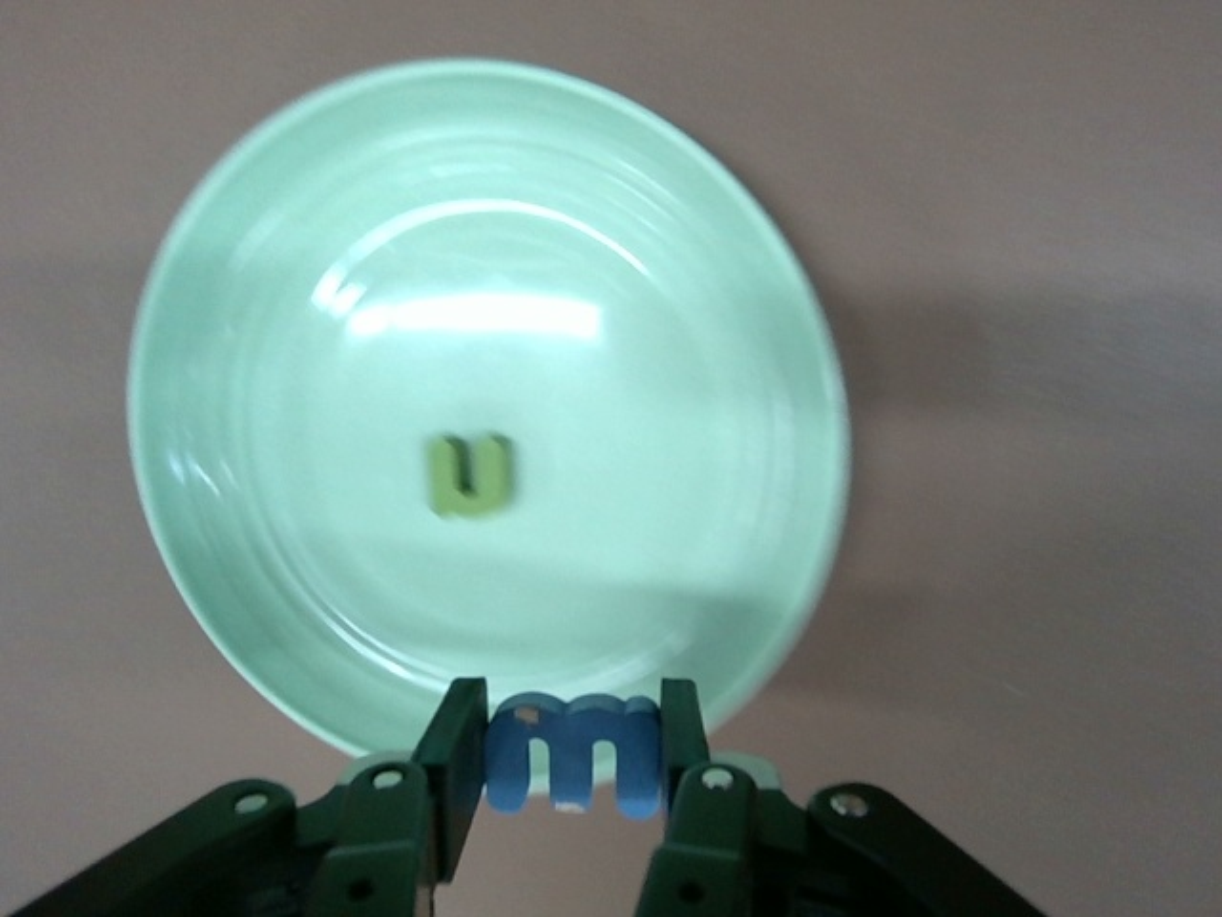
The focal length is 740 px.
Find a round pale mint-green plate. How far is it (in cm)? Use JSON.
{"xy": [478, 253], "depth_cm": 21.0}
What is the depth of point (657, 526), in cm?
21.8
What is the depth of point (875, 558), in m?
0.22
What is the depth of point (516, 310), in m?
0.21
